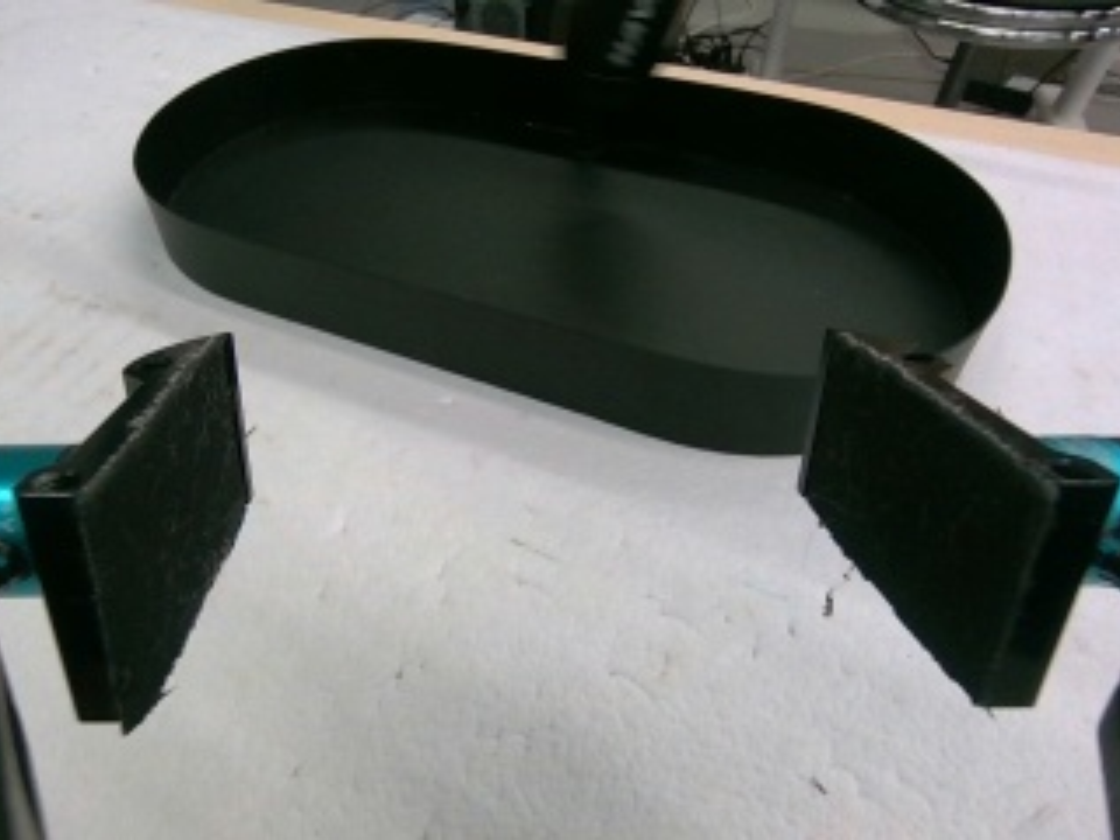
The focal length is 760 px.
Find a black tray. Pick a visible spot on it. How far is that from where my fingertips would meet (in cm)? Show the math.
Where the fingertips would meet: pixel (524, 463), depth ≈ 11.2 cm
Black tray: pixel (628, 274), depth ≈ 26.1 cm
Forward = object depth - fingertip depth = 26.1 - 11.2 = 14.9 cm
Right of the fingertips ≈ 4.7 cm
Down from the fingertips ≈ -5.6 cm
Straight-line distance = √(forward² + right² + down²) = √(14.9² + 4.7² + (-5.6)²) = 16.6 cm
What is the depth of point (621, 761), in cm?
14.9
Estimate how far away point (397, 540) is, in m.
0.19
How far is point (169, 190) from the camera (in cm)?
30.0
